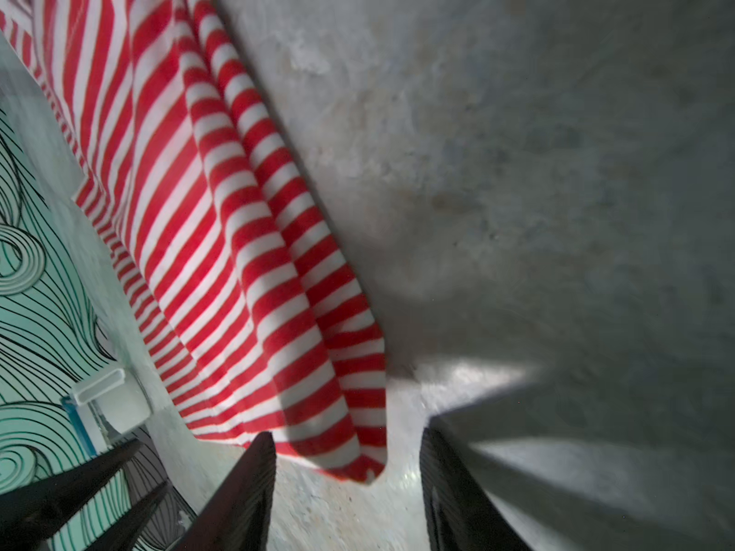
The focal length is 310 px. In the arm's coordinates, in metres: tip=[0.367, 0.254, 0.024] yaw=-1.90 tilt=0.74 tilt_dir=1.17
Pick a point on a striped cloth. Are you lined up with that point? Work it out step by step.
Striped cloth: pixel (262, 335)
Where the gripper would land if it went straight down: (342, 448)
Offset right in the image ~ -0.025 m
Offset up in the image ~ 0.030 m
Image right, in the arm's axes = (cos(yaw), sin(yaw)) = (cos(-1.90), sin(-1.90)) = (-0.323, -0.946)
Image up, in the arm's axes = (-sin(yaw), cos(yaw)) = (0.946, -0.323)
Move = offset right * image right + offset up * image up = -0.025 * (-0.323, -0.946) + 0.030 * (0.946, -0.323) = (0.036, 0.014) m
Target = tip + move = (0.367, 0.254) + (0.036, 0.014) = (0.403, 0.268) m
Length of the move = sqrt(0.036**2 + 0.014**2) = 0.039 m
Lined up (within 0.02 m)? 0.039 >= 0.02, so no
